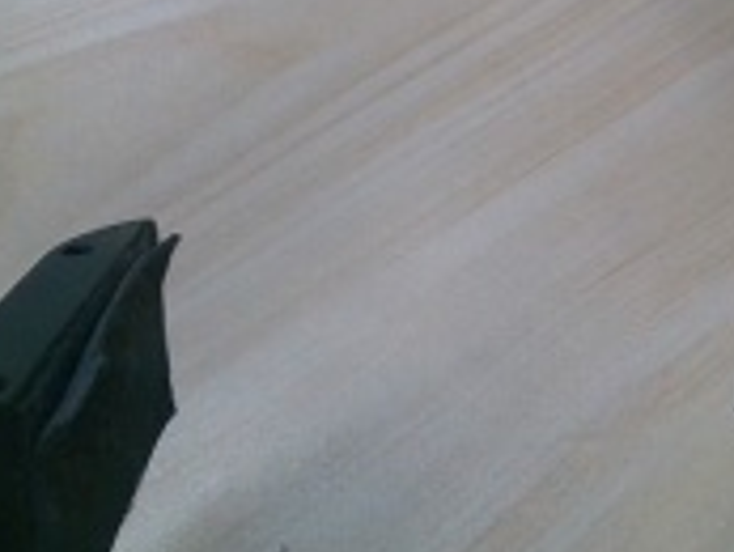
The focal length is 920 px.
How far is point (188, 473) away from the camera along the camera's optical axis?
0.140m

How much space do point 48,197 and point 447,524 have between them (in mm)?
88

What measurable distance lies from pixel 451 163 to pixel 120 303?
4.08 inches

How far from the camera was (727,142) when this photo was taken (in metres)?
0.185

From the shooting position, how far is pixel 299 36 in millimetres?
188

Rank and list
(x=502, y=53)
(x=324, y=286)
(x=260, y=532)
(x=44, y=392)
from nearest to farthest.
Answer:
(x=44, y=392)
(x=260, y=532)
(x=324, y=286)
(x=502, y=53)

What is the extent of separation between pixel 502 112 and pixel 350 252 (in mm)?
46

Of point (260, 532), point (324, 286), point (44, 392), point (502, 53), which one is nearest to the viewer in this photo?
point (44, 392)

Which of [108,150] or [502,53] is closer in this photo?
[108,150]

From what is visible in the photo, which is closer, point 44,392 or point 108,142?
point 44,392

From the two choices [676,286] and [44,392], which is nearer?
[44,392]

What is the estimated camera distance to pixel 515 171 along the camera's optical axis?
0.575 ft

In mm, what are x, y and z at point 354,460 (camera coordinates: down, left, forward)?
(28, 2, 144)

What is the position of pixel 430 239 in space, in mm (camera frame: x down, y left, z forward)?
(-7, -11, 165)

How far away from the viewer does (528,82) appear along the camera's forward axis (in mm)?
187

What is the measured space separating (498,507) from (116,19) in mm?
121

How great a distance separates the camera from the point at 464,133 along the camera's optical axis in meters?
0.179

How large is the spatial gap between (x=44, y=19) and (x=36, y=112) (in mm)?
25

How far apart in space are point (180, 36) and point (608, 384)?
0.107 metres

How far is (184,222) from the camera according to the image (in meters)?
0.162

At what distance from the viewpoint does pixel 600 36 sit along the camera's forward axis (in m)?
0.197

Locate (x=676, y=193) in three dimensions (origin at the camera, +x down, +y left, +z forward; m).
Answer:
(-0.016, -0.060, 0.176)

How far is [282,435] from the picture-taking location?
5.68 inches
